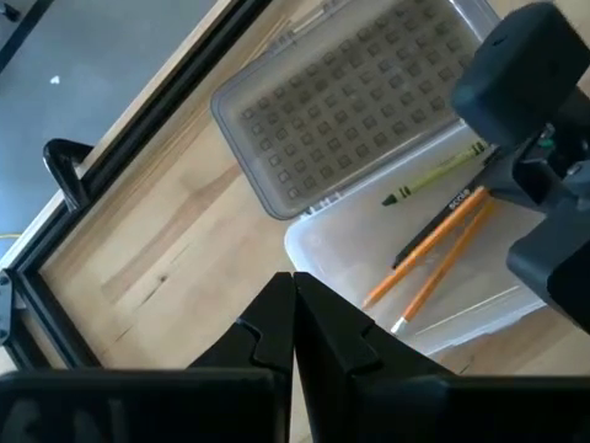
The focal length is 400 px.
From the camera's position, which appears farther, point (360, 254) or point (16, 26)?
point (16, 26)

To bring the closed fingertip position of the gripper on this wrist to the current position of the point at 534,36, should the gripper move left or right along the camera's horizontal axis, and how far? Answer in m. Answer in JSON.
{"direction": "right", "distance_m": 0.104}

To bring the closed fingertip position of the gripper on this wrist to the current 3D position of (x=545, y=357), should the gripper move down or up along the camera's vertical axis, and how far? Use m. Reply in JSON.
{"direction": "down", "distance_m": 0.081}

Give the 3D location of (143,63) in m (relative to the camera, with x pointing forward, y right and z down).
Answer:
(1.357, -0.533, -0.555)

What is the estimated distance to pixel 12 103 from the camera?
1.51m

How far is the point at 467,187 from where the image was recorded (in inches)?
12.71

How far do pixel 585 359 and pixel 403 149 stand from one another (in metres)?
0.20

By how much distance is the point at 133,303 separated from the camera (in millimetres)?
395

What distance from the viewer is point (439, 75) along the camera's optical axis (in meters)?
0.33

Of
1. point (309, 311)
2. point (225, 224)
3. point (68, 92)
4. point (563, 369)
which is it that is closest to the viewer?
point (309, 311)

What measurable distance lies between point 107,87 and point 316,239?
1350 mm

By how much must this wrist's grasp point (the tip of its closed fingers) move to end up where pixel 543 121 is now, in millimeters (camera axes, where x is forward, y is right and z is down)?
(80, 112, -65)

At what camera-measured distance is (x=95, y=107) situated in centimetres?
140.3

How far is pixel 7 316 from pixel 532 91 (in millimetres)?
501

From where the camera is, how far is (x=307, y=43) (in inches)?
14.02

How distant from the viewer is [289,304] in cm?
8.4

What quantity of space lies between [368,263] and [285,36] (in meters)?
0.21

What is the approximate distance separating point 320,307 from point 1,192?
1.86 meters

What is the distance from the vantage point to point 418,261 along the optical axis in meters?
0.33

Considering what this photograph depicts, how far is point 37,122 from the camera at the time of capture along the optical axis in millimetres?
1473

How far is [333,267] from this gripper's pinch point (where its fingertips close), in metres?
0.24

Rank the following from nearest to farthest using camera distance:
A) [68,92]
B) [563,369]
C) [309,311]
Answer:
[309,311] < [563,369] < [68,92]

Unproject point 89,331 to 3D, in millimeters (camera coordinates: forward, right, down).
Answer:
(406, -220, 118)

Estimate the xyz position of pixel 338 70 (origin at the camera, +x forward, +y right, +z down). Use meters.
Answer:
(0.350, 0.037, -0.131)

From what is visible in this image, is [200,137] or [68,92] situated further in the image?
[68,92]

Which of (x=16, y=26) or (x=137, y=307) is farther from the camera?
(x=16, y=26)
